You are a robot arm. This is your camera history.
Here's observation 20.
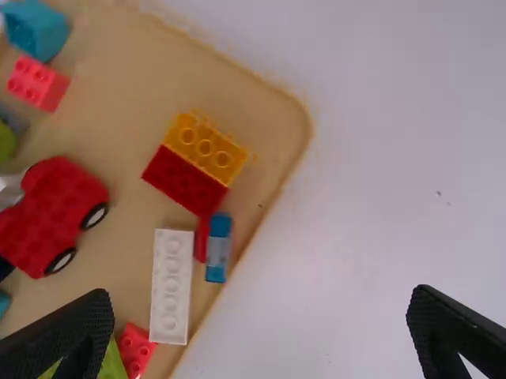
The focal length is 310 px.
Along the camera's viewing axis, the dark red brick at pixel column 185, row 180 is 24.5 cm out.
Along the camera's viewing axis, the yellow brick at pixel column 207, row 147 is 24.5 cm out.
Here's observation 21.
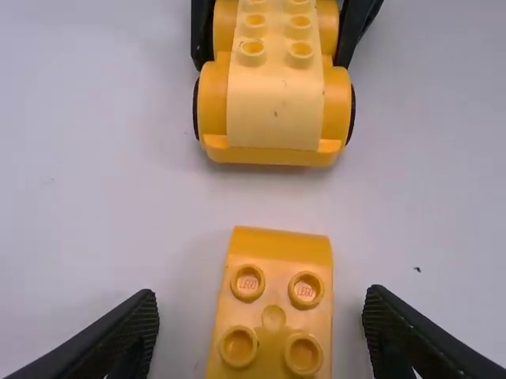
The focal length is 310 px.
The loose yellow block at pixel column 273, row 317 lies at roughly 8.2 cm from the camera.
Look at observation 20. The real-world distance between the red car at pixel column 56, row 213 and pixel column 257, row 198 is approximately 16.4 cm.
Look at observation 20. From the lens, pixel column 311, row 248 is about 26.6 cm away.
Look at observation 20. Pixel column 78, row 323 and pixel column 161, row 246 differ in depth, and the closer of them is pixel column 78, row 323.
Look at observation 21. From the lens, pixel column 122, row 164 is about 13.2 cm away.
